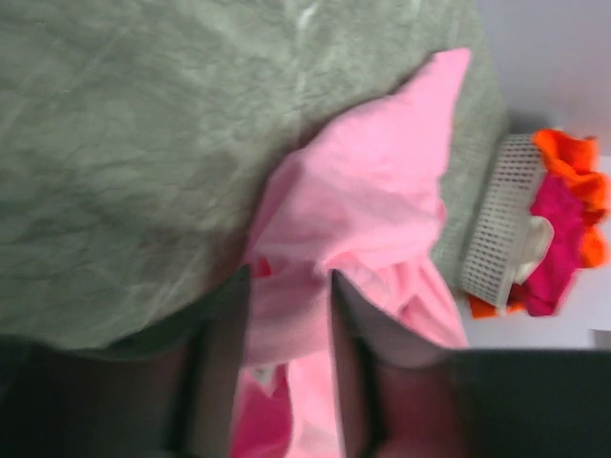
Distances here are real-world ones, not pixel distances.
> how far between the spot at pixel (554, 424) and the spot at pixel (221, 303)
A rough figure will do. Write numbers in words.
Eighty-four millimetres
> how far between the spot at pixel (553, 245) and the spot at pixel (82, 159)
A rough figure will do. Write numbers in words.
Seven hundred millimetres
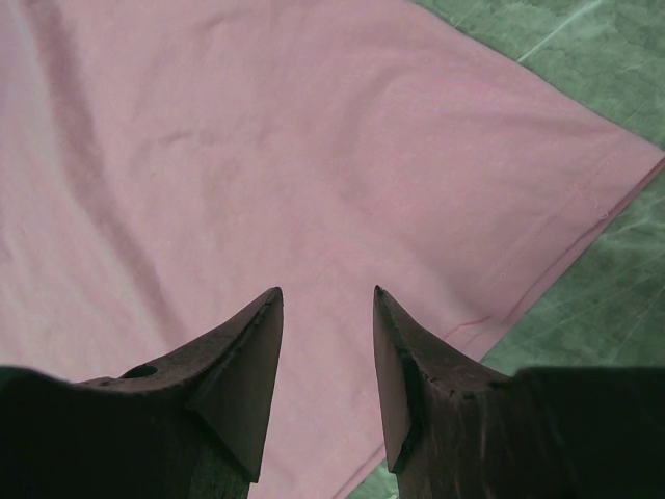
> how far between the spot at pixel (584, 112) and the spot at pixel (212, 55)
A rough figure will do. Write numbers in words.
One hundred ninety-two millimetres
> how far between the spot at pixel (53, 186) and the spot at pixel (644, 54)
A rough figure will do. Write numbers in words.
Three hundred forty millimetres
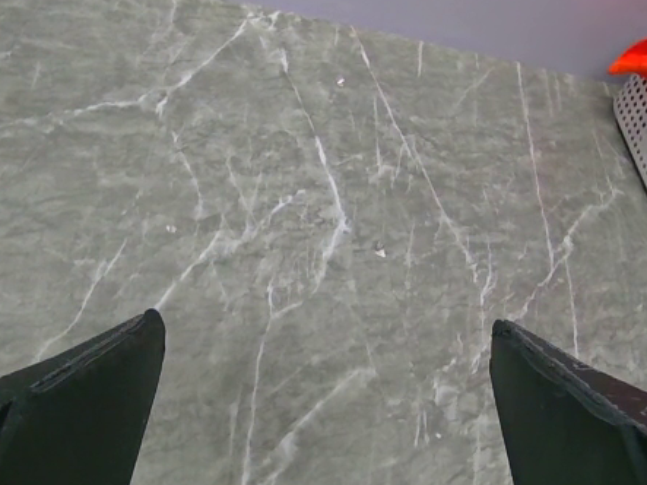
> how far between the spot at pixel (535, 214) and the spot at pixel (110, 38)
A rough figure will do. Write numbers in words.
Four hundred forty-six millimetres
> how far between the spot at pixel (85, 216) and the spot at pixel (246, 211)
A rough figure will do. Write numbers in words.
One hundred twenty millimetres
